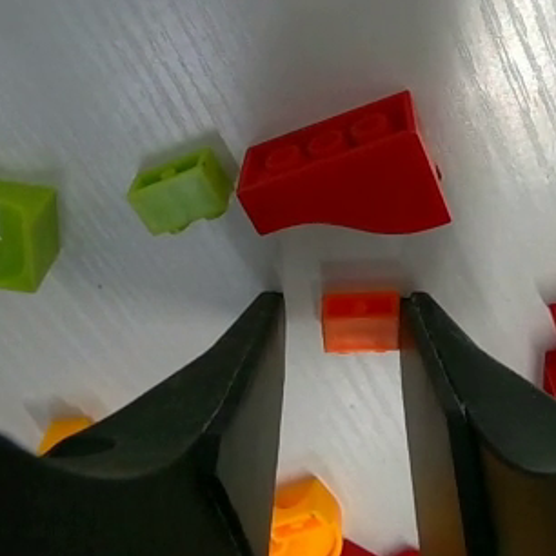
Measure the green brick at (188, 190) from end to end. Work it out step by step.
Physical size: about 1.7 cm
Endpoints: (136, 211), (226, 176)
Apparent size = sqrt((226 - 136)^2 + (211 - 176)^2) = 97 px
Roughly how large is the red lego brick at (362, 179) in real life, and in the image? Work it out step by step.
Physical size: about 3.1 cm
Endpoints: (252, 219), (428, 156)
Apparent size = sqrt((428 - 252)^2 + (219 - 156)^2) = 187 px
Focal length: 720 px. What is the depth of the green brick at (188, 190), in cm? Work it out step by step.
Depth = focal length * physical size / apparent size = 720 * 1.7 / 97 = 12.6 cm
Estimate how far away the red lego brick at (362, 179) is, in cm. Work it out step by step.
Depth = focal length * physical size / apparent size = 720 * 3.1 / 187 = 11.9 cm
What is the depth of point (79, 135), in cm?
12.9
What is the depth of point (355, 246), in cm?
14.3
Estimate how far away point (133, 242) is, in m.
0.142
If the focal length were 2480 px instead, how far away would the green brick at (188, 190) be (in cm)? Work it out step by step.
Depth = focal length * physical size / apparent size = 2480 * 1.7 / 97 = 43.5 cm
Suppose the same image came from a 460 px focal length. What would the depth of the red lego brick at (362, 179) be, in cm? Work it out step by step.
Depth = focal length * physical size / apparent size = 460 * 3.1 / 187 = 7.6 cm
